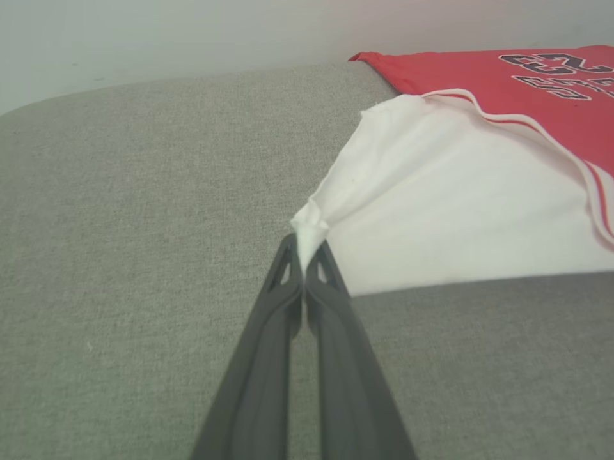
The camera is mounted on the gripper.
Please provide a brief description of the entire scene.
A dark gripper reaches in from the bottom of the view to the corner of a white piece of fabric on a grey textured surface. Red fabric with dark, white-outlined numerals lies at the upper right, and a red and white trimmed edge runs along the white fabric. A pale, plain wall is visible in the background.
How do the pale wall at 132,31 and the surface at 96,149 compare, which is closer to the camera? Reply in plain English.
That would be the surface at 96,149.
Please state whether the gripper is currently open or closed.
The gripper is closed, with its tips together at the white fabric.
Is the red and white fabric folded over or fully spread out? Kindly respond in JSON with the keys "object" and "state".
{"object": "red and white fabric", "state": "folded over"}
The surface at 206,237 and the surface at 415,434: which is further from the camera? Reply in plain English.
The surface at 206,237 is further away.
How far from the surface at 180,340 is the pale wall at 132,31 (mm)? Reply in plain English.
475 millimetres or so.
